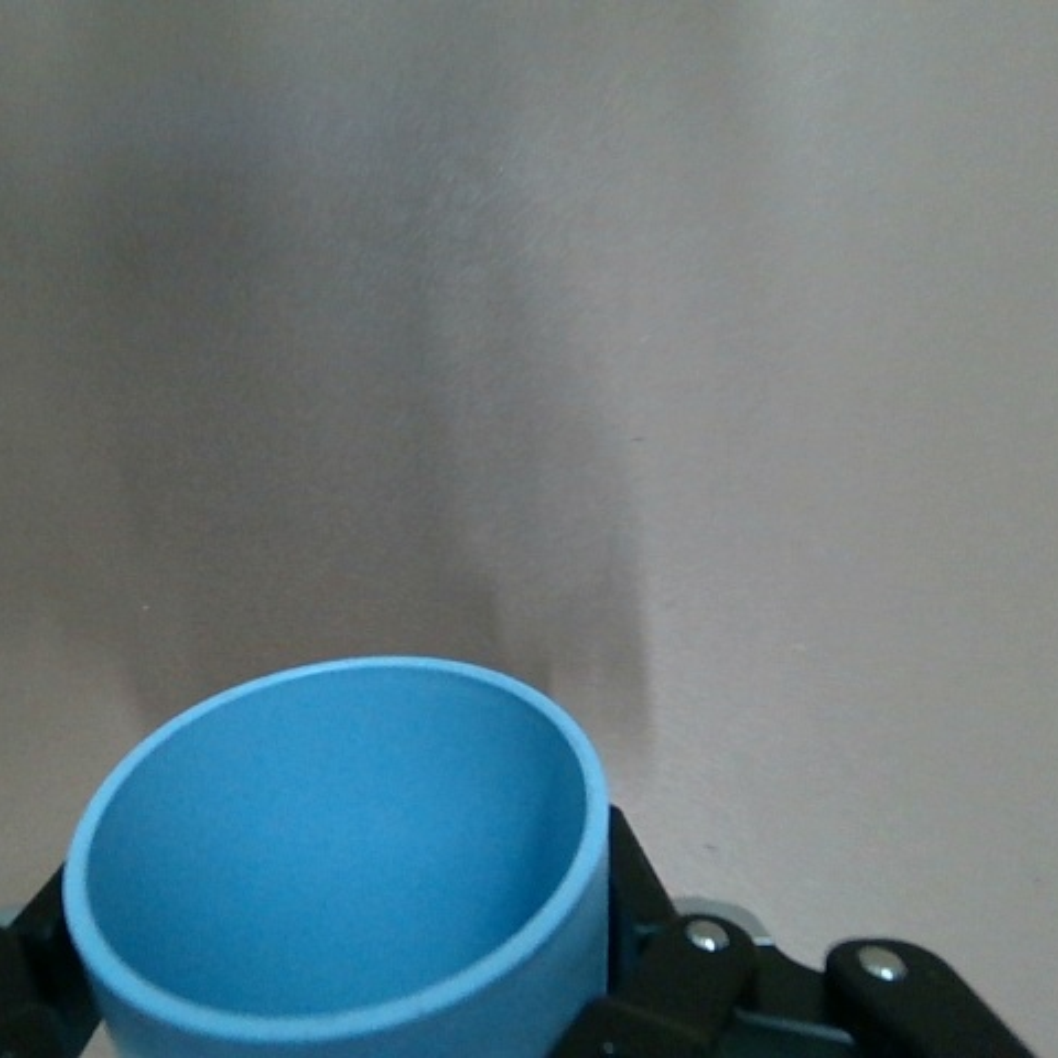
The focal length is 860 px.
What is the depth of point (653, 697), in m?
0.178
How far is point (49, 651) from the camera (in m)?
0.180
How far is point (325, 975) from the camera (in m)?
0.159
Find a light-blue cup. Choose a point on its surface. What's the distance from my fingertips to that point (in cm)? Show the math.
Where the fingertips would meet: pixel (368, 842), depth ≈ 16.4 cm
Light-blue cup: pixel (347, 860), depth ≈ 15.8 cm
Ahead = object depth - fingertip depth = 15.8 - 16.4 = -0.6 cm
Right of the fingertips ≈ -0.3 cm
Down from the fingertips ≈ 0.1 cm
Straight-line distance = √(ahead² + right² + down²) = √((-0.6)² + (-0.3)² + 0.1²) = 0.7 cm
